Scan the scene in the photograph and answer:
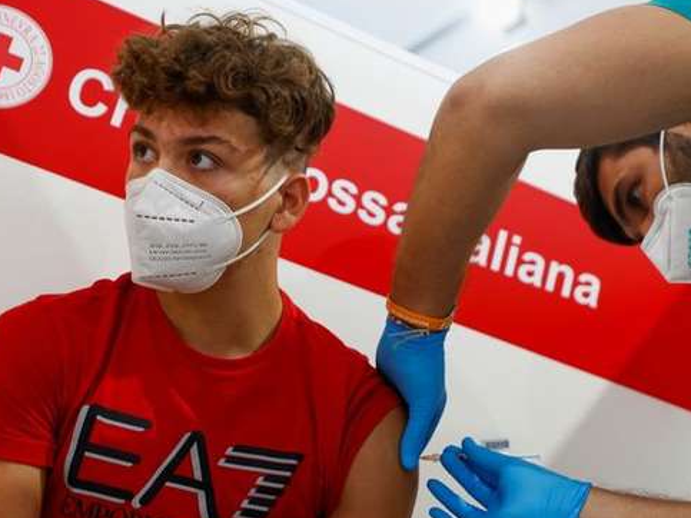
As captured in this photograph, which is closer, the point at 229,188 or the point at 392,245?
the point at 229,188

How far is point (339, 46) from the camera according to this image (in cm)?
169

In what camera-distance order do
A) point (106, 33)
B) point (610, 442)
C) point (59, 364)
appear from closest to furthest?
point (59, 364) < point (106, 33) < point (610, 442)

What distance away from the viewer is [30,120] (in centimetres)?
145

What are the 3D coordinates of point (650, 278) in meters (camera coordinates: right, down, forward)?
(0.72, 0.05, 1.93)

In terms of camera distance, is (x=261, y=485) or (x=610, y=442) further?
(x=610, y=442)

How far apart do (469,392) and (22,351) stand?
93cm

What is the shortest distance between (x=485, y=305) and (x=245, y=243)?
69cm

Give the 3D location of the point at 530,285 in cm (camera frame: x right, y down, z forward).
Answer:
(40, 6, 179)

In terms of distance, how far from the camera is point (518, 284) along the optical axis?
1779 millimetres

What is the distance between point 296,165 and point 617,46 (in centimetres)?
56

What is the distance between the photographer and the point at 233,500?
1152mm

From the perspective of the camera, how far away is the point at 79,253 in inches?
57.9

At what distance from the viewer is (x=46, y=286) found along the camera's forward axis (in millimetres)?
1438

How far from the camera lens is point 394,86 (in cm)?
173

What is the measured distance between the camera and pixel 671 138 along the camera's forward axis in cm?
128

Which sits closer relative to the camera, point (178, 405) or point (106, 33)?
point (178, 405)

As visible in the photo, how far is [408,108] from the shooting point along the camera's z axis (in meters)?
1.74

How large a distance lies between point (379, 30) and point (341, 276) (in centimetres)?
279

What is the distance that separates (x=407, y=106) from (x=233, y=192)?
0.64 meters

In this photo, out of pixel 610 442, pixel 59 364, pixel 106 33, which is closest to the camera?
pixel 59 364

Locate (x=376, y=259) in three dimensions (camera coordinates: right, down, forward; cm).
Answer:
(6, 0, 167)

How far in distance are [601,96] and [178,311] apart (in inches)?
26.9
